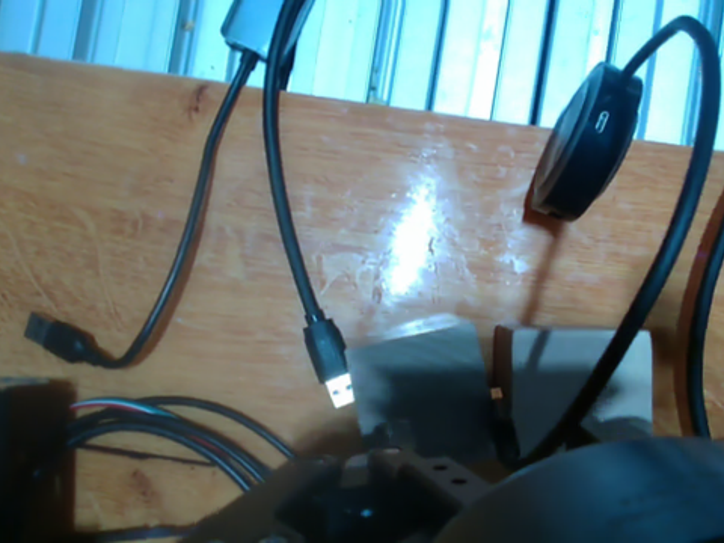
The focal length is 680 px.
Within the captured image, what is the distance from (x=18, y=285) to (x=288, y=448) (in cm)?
13.9

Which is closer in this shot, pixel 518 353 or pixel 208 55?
pixel 518 353

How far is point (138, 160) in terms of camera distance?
0.304 m

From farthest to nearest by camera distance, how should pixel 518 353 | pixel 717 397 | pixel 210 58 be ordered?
pixel 210 58 → pixel 717 397 → pixel 518 353

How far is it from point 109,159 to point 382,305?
137 millimetres

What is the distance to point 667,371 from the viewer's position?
0.944 ft

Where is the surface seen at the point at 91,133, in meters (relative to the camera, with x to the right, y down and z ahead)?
(-0.120, -0.061, 0.306)

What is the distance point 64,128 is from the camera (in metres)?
0.307

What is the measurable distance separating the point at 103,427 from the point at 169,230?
0.089 metres

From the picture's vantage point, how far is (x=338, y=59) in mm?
305

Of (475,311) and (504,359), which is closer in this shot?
(504,359)

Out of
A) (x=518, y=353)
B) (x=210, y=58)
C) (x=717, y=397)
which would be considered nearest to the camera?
(x=518, y=353)

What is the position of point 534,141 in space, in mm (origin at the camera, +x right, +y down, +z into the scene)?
(75, -57, 295)

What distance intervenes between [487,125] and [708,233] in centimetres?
10.4

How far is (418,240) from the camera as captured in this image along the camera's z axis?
0.296 m

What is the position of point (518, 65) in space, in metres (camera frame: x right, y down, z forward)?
(0.069, -0.091, 0.303)

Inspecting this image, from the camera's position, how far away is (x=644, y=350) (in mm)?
241

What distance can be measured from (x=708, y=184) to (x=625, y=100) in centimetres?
8.6

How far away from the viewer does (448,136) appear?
29.8 centimetres

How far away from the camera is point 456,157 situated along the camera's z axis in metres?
0.297

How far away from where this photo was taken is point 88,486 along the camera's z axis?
0.985 ft

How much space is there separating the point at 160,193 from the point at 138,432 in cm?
10.4
